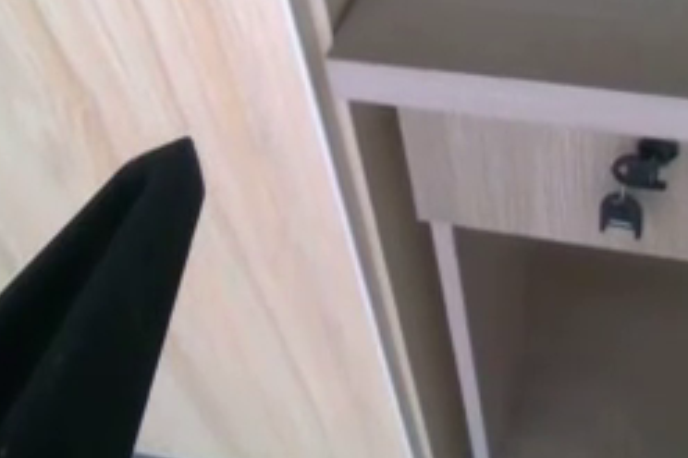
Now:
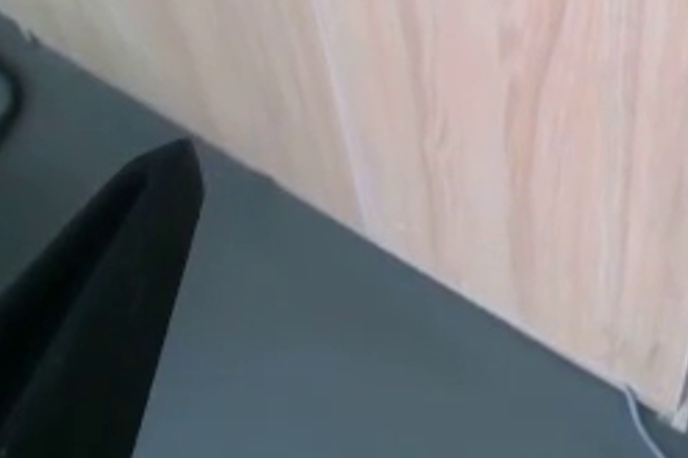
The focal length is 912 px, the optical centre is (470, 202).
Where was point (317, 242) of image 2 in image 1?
hidden
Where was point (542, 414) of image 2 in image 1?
out of view
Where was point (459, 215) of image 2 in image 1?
hidden
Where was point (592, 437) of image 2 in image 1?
out of view
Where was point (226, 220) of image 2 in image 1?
out of view
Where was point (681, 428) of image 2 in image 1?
out of view
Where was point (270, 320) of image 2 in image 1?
out of view
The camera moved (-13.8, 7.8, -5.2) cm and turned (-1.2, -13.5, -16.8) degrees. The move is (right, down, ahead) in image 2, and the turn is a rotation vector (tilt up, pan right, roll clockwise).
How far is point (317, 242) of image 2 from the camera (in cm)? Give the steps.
Same point in image 1: hidden, so can't triangulate
Estimated depth ≈ 121.7 cm
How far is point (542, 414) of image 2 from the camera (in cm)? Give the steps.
Same point in image 1: out of view, so can't triangulate
Estimated depth ≈ 105.5 cm
